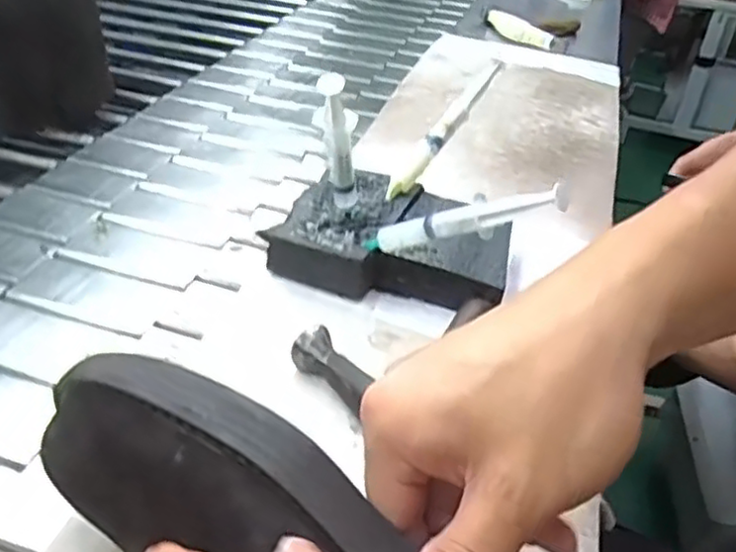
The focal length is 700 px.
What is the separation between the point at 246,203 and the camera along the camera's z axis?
27.02 inches

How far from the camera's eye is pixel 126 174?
0.716 m

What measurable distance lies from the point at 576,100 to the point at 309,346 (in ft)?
1.809

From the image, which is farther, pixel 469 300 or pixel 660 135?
pixel 660 135

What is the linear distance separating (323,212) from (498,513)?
33.0cm

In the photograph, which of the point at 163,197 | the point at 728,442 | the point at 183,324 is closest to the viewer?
the point at 183,324

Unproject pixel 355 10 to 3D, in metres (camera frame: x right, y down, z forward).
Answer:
(-0.023, -0.488, 1.278)

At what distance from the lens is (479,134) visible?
0.704 metres

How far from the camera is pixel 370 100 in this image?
926 mm

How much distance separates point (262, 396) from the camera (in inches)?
17.30

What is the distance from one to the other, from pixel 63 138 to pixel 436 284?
519 mm

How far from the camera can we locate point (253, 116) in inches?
33.61

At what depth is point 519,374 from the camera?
22.1cm

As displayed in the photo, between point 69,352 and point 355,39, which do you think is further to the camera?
point 355,39

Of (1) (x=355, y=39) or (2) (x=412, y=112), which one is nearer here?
(2) (x=412, y=112)

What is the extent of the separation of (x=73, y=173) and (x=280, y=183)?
21.1 cm

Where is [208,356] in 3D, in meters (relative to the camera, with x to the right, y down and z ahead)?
(-0.116, 0.058, 0.504)

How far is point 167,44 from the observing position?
1061mm

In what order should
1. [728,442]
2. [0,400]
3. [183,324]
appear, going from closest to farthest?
[0,400]
[183,324]
[728,442]

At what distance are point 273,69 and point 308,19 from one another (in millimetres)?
266

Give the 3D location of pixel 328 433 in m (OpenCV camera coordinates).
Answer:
(-0.023, 0.091, 0.402)

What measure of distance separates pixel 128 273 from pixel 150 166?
18.8cm

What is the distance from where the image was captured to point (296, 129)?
0.820 meters
